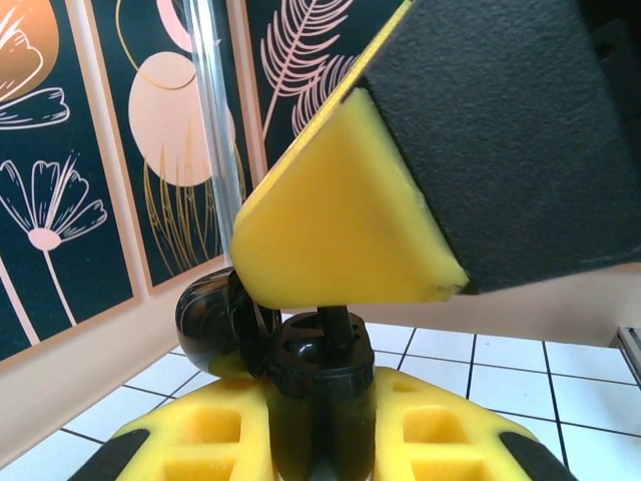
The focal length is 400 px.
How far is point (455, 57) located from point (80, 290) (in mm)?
663

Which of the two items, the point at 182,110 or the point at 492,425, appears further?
the point at 182,110

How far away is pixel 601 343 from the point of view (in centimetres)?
65.5

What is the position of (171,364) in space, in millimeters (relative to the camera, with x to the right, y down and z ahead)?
(-247, 204, 663)

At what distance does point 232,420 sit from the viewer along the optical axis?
0.225ft

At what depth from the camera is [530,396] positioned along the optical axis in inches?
19.67

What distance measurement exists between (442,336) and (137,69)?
69.0cm

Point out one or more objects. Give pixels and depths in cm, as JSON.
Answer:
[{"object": "black charging case", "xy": [323, 402], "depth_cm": 6.5}, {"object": "earbud", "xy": [337, 326], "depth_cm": 7.4}]

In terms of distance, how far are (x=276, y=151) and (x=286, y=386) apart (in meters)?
0.780

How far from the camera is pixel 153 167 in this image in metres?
0.710

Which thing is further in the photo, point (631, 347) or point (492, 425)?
point (631, 347)

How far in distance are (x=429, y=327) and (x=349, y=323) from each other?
738mm

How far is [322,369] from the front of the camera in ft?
0.217

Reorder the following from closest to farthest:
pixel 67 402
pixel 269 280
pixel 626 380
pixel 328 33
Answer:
pixel 269 280 < pixel 626 380 < pixel 67 402 < pixel 328 33

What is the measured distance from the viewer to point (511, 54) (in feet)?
0.164

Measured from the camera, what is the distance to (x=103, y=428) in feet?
1.707

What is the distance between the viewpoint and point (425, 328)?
0.773m

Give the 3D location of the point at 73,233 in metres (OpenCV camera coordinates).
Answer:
(-0.360, -0.013, 0.578)
